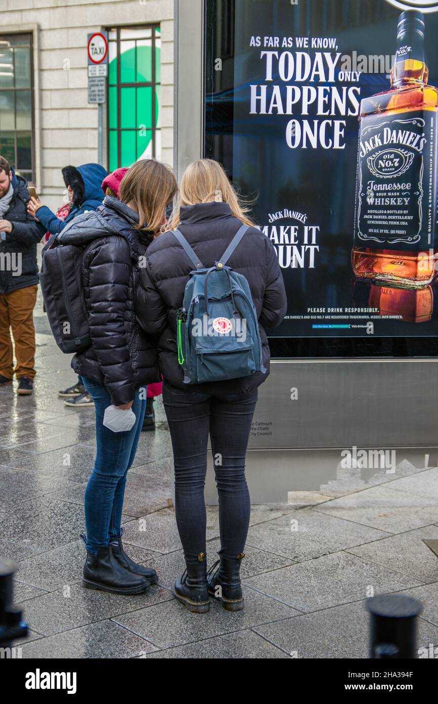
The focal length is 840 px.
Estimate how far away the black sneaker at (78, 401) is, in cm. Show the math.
Edges: (64, 402), (92, 399)
True size across the line of sight: about 25.2 cm
Apparent size = sqrt((92 - 64)^2 + (402 - 399)^2) = 28 px
Distance = focal length * true size / apparent size = 840 * 25.2 / 28 = 756.0 cm
